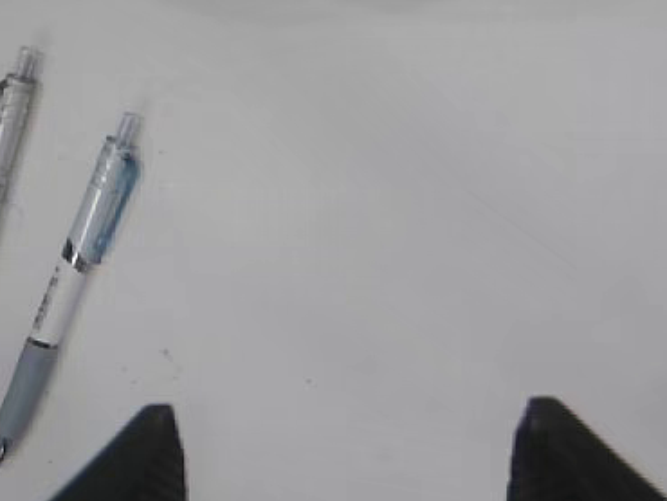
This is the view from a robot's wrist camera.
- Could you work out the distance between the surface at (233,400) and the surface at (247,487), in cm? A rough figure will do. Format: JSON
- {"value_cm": 4}
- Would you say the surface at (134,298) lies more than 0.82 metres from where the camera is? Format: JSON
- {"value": false}
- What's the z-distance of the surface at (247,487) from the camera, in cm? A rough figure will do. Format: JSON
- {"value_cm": 36}
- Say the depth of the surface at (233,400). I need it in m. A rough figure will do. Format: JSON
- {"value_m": 0.36}
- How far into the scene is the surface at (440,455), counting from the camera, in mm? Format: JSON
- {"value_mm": 354}
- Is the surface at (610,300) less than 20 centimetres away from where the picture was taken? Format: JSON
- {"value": false}
